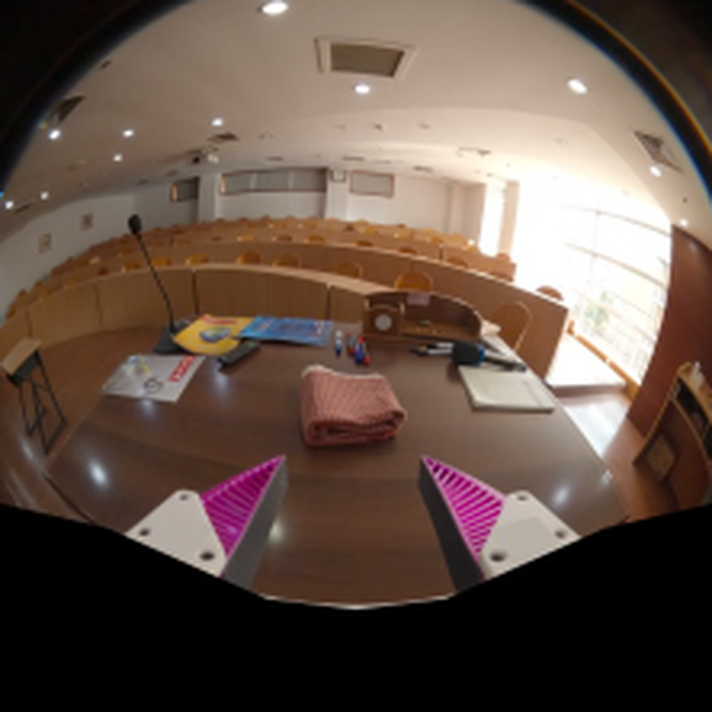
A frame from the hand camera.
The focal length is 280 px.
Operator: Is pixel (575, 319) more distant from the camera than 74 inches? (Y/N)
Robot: Y
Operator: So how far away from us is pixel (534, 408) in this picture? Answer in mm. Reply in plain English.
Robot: In camera coordinates, pixel (534, 408) has a depth of 601 millimeters.
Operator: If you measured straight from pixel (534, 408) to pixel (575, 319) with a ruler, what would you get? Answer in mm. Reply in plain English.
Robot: A straight line from pixel (534, 408) to pixel (575, 319) would be 4720 millimeters long.
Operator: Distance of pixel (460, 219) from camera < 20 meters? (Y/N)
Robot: Y
